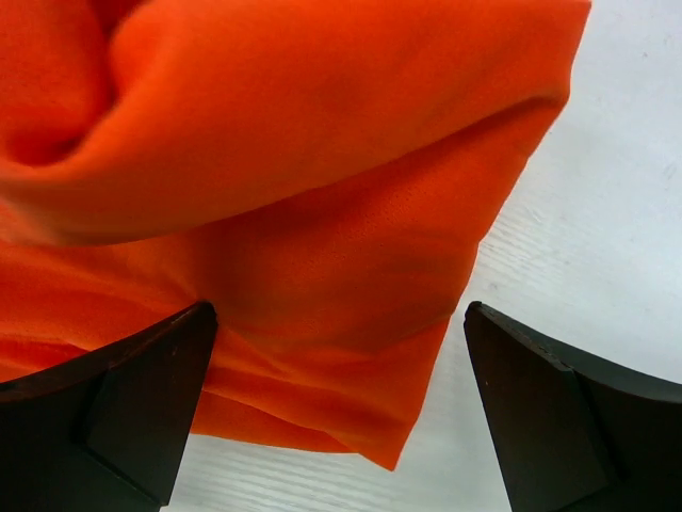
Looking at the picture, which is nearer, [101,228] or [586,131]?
[101,228]

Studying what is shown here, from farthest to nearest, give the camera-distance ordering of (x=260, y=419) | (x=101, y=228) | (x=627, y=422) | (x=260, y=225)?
(x=260, y=419) → (x=260, y=225) → (x=101, y=228) → (x=627, y=422)

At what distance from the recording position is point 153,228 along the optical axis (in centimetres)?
11.6

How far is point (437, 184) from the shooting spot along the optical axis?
0.138 meters

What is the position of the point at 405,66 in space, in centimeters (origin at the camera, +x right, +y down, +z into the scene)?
(1.7, -4.8, 10.7)

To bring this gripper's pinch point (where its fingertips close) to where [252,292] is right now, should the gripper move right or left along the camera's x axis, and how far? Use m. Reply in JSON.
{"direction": "left", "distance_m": 0.028}

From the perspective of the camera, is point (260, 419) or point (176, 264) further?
point (260, 419)

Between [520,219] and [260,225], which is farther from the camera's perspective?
[520,219]

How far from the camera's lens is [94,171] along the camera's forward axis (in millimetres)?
99

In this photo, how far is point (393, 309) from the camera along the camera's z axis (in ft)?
0.482

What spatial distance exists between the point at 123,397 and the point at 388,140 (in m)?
0.093

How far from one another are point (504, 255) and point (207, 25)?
0.130m

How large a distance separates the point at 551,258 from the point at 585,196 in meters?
0.028

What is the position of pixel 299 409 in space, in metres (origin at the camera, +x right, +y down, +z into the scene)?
(-0.014, 0.057, 0.155)

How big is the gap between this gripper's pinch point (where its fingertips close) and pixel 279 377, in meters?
0.032

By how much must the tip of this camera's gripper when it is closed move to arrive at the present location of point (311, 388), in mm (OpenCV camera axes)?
(-9, 28, 5)

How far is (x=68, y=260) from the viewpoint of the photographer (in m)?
0.139

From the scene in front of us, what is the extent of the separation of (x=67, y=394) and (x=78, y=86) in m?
0.078

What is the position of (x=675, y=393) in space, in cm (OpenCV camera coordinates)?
(5.6, 2.3, 6.8)

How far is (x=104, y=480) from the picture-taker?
83 mm

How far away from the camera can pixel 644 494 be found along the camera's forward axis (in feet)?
0.208

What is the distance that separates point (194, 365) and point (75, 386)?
5.5 centimetres

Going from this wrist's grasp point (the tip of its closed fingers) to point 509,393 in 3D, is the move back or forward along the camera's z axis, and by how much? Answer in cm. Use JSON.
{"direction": "back", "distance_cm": 4.0}

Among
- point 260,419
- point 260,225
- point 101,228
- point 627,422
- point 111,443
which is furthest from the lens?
point 260,419

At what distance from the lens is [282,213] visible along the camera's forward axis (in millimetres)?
136

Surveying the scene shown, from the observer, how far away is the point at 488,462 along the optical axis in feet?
0.582

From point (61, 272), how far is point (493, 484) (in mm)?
190
